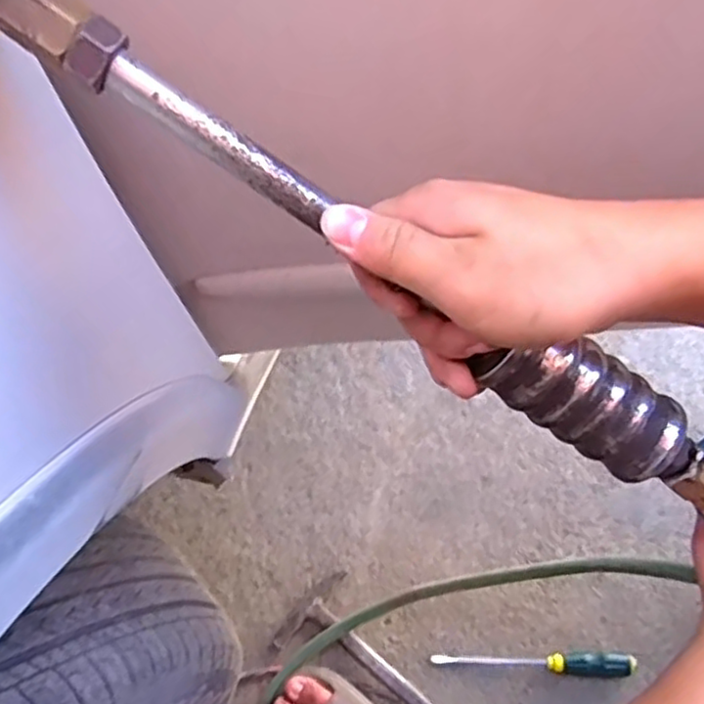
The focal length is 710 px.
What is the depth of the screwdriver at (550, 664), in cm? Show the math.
Edges: (430, 664), (637, 664)
Real span across the line of sight ~ 25.9 cm
Apparent span = 637 - 430 = 207 px
Distance = focal length * real span / apparent span = 710 * 25.9 / 207 = 88.8 cm
